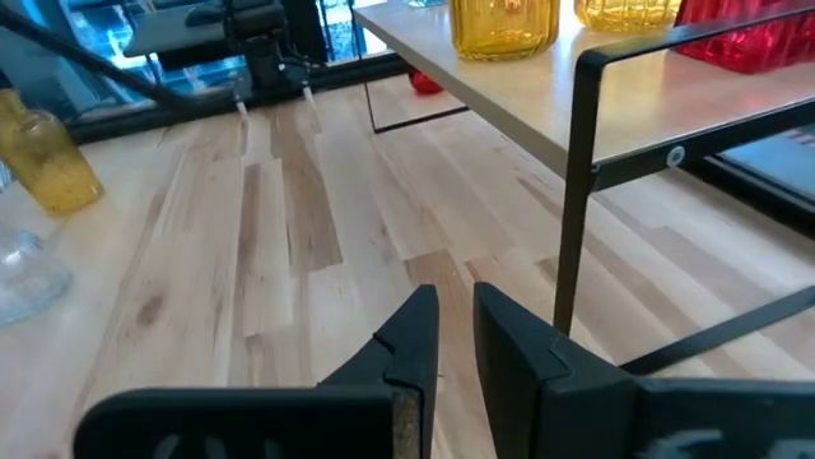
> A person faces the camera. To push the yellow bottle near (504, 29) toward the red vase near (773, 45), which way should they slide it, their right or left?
left
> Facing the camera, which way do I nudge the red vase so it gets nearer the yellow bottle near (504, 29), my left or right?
right
